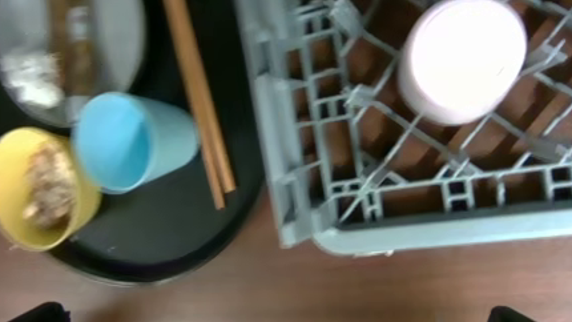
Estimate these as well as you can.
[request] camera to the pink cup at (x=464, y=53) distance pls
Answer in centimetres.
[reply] 22.4
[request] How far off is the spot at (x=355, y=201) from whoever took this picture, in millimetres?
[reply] 345
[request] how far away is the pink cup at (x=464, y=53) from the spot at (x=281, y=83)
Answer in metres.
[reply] 0.113
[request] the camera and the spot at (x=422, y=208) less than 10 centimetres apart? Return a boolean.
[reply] false
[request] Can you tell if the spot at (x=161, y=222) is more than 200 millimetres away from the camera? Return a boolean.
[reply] true
